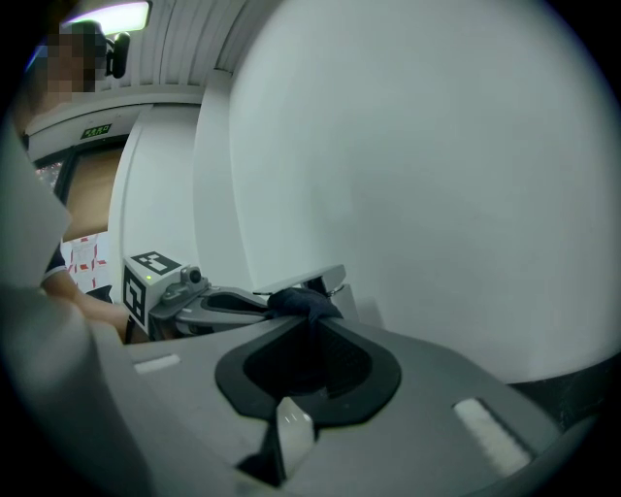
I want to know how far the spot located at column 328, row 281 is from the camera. 14.5 cm
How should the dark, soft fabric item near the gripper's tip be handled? It should be gripped firmly by a fold of the material and moved slowly so that it does not snag or slip.
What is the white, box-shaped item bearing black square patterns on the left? A block with fiducial markers
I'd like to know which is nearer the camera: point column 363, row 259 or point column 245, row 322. Point column 245, row 322
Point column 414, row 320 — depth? 14.8 cm
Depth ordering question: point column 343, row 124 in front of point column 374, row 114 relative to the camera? No
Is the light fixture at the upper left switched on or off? The light fixture is switched on.
